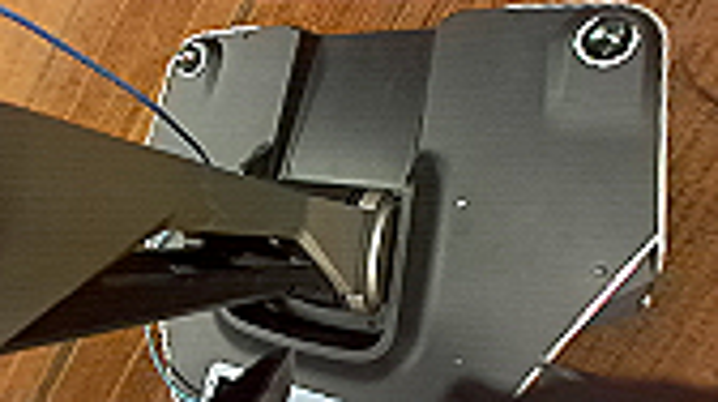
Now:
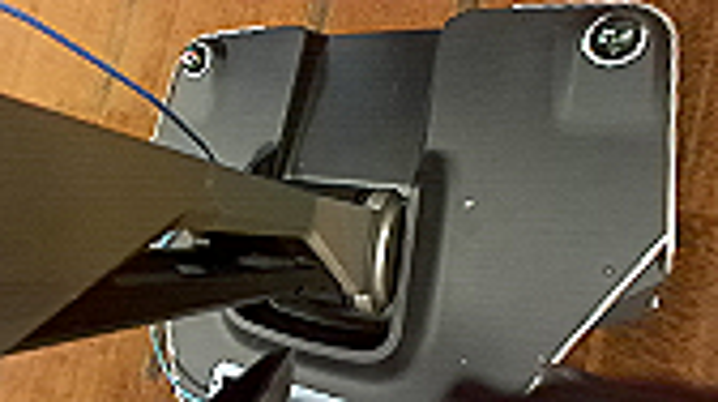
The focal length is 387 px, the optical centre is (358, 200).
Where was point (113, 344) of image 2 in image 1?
hidden
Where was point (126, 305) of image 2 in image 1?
on the gripper
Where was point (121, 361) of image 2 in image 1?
hidden
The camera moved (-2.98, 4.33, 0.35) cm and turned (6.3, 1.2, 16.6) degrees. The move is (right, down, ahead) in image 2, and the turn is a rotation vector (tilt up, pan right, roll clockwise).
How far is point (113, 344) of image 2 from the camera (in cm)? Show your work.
Same point in image 1: hidden, so can't triangulate
Estimated depth ~ 94.5 cm
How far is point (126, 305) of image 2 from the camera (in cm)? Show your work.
Same point in image 1: it moves with the camera, so can't triangulate
Estimated depth ~ 15.9 cm
